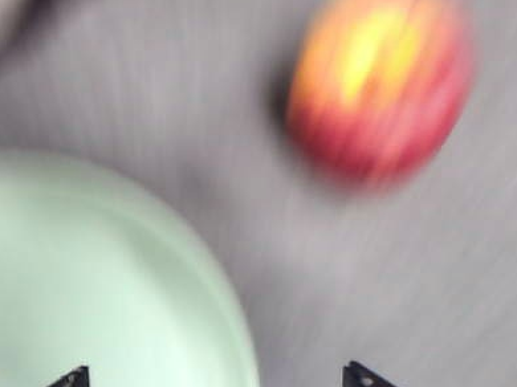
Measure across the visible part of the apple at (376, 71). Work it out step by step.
Physical span ≈ 6.5 cm
Edges: (303, 47), (465, 101)
Apparent span = √((465 − 303)² + (101 − 47)²) = 171 px
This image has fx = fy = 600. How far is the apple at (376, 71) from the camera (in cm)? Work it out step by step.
Depth = focal length × physical span ÷ apparent span = 600 × 6.5 ÷ 171 = 22.8 cm
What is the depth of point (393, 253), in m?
0.277
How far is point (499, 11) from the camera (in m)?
0.301
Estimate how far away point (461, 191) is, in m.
0.284
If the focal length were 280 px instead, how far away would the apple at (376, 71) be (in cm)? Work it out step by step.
Depth = focal length × physical span ÷ apparent span = 280 × 6.5 ÷ 171 = 10.6 cm
